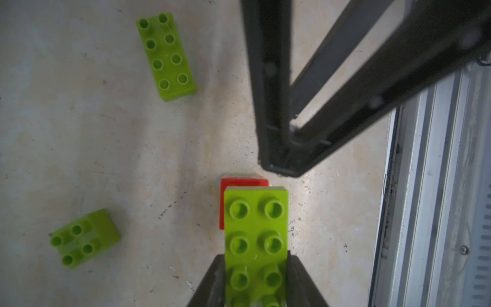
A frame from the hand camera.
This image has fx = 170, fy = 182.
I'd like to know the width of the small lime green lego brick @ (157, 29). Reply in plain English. roughly 2.9 cm
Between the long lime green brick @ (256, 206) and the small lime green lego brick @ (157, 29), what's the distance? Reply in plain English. About 15.9 cm.
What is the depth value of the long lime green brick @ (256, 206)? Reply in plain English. Looks like 7.8 cm.
